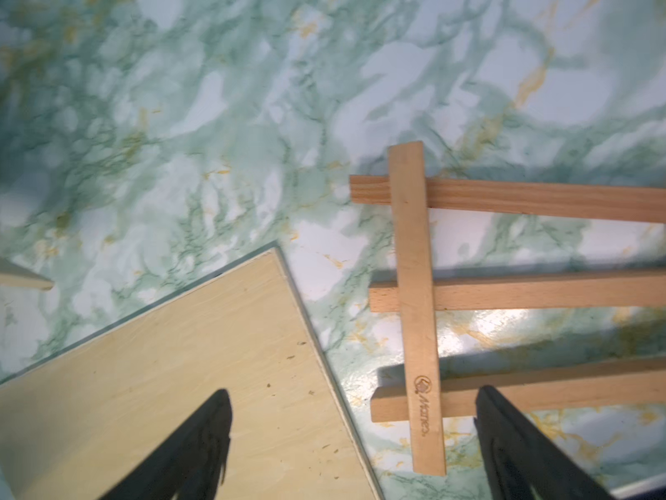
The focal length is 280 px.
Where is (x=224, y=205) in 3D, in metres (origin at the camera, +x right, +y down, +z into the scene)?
(-0.091, -0.036, 0.242)

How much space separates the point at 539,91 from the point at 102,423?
1.541ft

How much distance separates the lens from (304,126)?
216 millimetres

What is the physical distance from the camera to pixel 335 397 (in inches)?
9.03

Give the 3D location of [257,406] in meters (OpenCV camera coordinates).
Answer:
(-0.065, 0.127, 0.250)

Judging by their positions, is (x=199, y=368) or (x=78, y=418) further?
(x=78, y=418)

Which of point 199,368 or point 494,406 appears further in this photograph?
point 199,368

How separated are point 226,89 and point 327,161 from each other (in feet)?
0.336

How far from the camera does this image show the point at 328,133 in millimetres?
212

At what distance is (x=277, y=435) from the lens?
0.814 ft

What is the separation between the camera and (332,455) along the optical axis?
0.776 ft

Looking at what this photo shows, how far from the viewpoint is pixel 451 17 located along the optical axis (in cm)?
18.2

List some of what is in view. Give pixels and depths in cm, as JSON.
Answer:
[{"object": "loose easel", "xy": [419, 302], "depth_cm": 16.8}]

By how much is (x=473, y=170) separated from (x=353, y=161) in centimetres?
8.5

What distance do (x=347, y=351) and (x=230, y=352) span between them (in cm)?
10.4

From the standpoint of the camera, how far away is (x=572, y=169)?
176 millimetres

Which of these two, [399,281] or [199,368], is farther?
[199,368]

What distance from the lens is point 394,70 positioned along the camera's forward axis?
0.639ft
